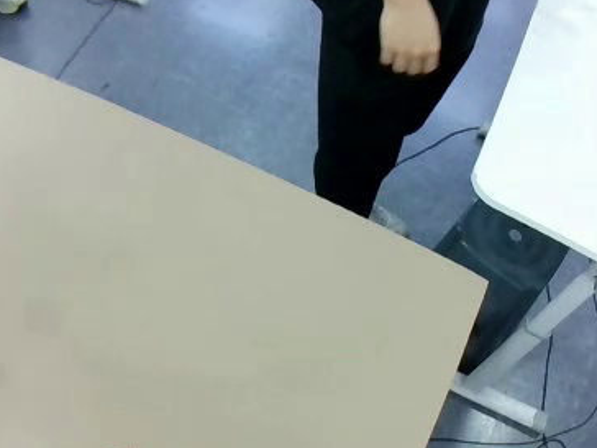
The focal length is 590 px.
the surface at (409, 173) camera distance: 2.02 m
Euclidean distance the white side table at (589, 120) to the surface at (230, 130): 1.31 m
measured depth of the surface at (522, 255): 1.36 m
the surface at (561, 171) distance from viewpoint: 0.90 m
